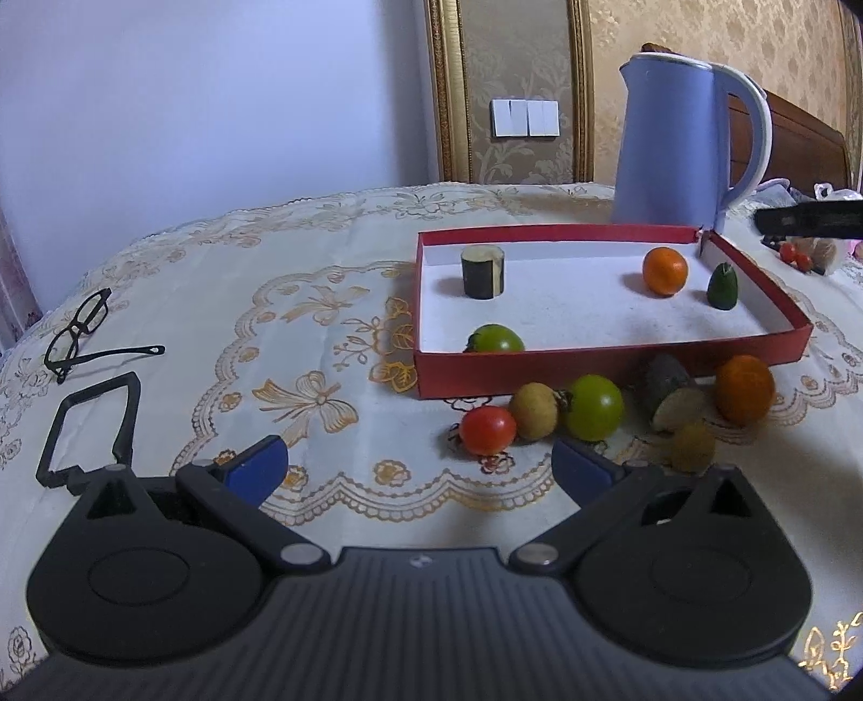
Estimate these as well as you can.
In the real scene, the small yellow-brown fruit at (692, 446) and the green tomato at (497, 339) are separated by 125 mm, point to point.
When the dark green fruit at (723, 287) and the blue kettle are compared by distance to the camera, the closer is the dark green fruit.
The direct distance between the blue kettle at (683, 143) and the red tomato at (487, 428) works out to 392 mm.
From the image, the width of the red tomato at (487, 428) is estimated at 29 mm.
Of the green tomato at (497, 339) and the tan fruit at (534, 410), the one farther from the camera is the green tomato.
